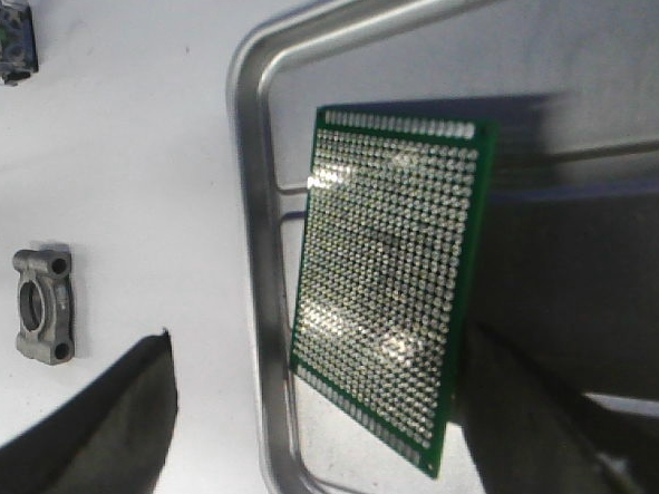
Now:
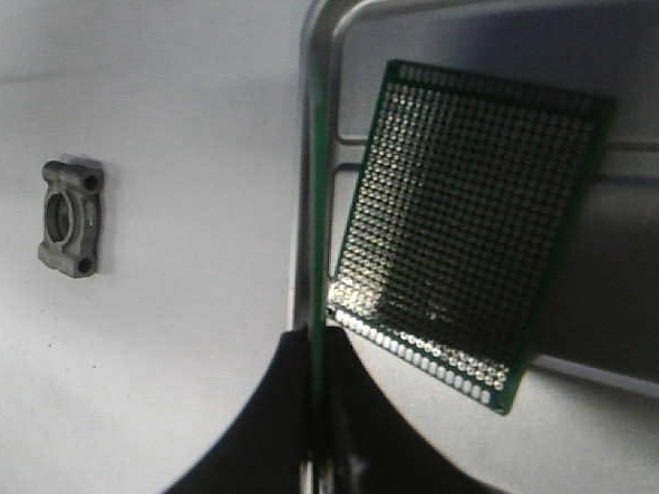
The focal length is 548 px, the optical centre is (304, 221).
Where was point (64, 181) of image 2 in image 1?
[32, 268]
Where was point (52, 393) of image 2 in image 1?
hidden
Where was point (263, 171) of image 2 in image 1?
[214, 231]
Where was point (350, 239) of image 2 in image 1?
[302, 288]
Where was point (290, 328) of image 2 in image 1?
[258, 387]
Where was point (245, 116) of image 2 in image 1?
[191, 179]
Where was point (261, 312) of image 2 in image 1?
[231, 375]
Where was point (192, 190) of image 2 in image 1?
[152, 259]
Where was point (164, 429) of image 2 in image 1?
out of view
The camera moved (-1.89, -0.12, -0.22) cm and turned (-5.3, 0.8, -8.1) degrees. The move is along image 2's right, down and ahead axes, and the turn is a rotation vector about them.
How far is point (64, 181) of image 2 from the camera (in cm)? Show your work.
Same point in image 1: (32, 268)
Lens distortion: small
With the camera's turn undone = (32, 268) rotated by (5.3, -0.8, 8.1) degrees = (22, 178)
Shift in x = 22 - 64 = -42 px
Pixels from centre = 22 - 304 = -282 px
Depth = (focal length × move right - pixels from centre × move ahead) / shift = (548 × (-1.89) - (-282) × (-0.22)) / (-42) = (-1035.72 - 62.04) / (-42) = -1097.76 / (-42) = 26.1 cm
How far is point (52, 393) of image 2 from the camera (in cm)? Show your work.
Same point in image 1: hidden, so can't triangulate
Estimated depth ≈ 30.9 cm
